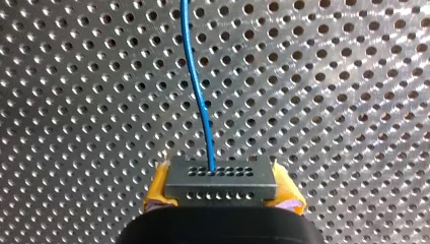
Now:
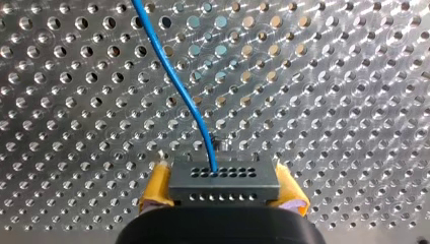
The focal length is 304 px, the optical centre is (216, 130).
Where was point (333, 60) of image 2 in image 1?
out of view
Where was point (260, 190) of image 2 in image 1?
moved
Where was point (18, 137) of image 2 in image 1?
out of view
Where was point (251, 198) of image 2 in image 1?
moved
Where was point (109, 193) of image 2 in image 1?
out of view
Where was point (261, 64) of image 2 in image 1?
out of view
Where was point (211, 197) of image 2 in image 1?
moved
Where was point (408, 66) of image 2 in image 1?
out of view
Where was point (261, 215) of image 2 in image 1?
on the gripper
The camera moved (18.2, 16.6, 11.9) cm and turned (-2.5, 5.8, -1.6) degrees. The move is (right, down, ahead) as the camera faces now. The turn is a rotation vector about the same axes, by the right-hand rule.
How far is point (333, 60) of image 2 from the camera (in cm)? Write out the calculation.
In image 1: out of view, so can't triangulate
Depth ≈ 23.5 cm
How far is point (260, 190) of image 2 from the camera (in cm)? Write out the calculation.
In image 1: it moved, so can't triangulate
Depth ≈ 11.3 cm
